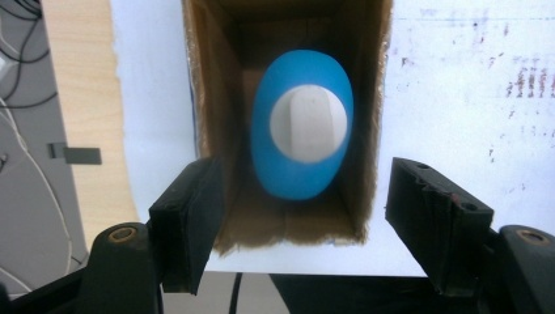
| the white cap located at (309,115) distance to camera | 11.3 centimeters |
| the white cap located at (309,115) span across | 3.2 centimeters |
